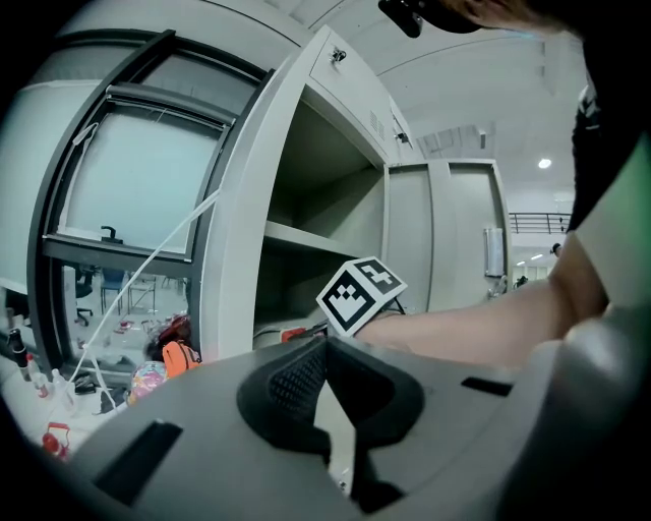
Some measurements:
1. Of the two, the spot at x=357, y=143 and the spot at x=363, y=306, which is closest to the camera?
The spot at x=363, y=306.
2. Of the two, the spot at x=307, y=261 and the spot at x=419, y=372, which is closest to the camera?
The spot at x=419, y=372.
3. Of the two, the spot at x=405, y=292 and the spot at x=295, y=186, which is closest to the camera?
The spot at x=405, y=292.
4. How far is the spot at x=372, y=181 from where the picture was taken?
362 millimetres.
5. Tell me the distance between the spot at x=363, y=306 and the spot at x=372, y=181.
338 millimetres.
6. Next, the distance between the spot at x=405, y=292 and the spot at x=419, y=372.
258 millimetres.
